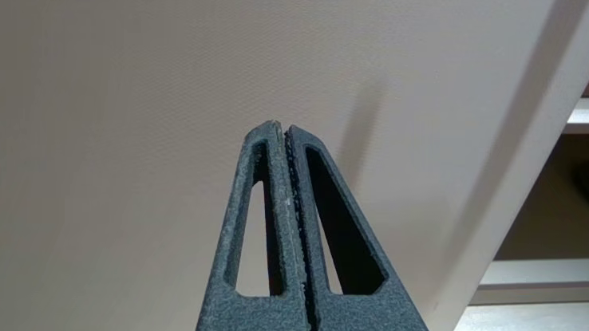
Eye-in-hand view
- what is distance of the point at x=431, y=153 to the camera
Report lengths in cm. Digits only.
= 58.7
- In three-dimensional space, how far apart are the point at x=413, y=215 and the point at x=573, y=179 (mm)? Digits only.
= 726
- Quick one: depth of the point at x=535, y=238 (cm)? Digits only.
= 108.3
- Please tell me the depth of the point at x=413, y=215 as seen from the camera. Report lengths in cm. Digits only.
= 65.1
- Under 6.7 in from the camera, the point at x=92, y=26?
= no
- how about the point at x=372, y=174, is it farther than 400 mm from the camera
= yes
